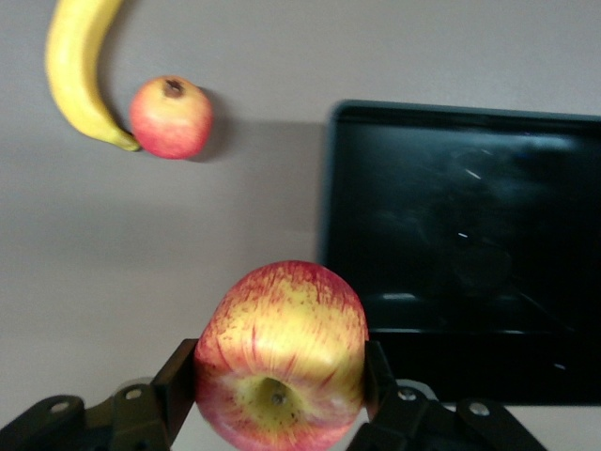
distance the spot at (x=54, y=225) to the spot at (x=429, y=150) (inches) = 17.5
farther from camera (the spot at (x=429, y=150) vs the spot at (x=424, y=438)) = spot at (x=429, y=150)
closest to lens, the spot at (x=38, y=317) or the spot at (x=431, y=401) = spot at (x=431, y=401)
the spot at (x=301, y=60) or the spot at (x=365, y=373) farther away = spot at (x=301, y=60)
the spot at (x=54, y=225) depth estimate (inches) = 16.6
